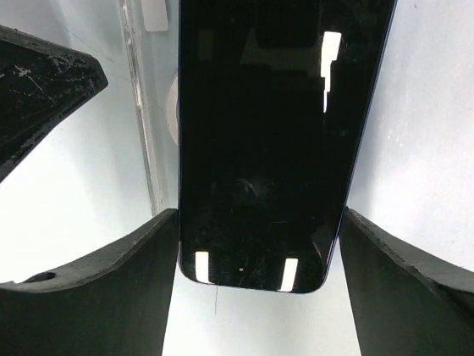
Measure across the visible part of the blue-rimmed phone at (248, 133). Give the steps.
Real size ≈ 7.3 cm
Endpoints: (179, 133), (362, 133)
Size in the image = 362 - 179 = 183 px
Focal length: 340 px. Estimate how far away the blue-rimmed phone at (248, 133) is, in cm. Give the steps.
Depth = focal length * real size / size in the image = 340 * 7.3 / 183 = 13.6 cm
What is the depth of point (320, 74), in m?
0.125
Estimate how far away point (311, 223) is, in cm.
14.8
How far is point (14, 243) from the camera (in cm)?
20.3
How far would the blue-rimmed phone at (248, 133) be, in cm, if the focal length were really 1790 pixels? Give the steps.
Depth = focal length * real size / size in the image = 1790 * 7.3 / 183 = 71.4 cm
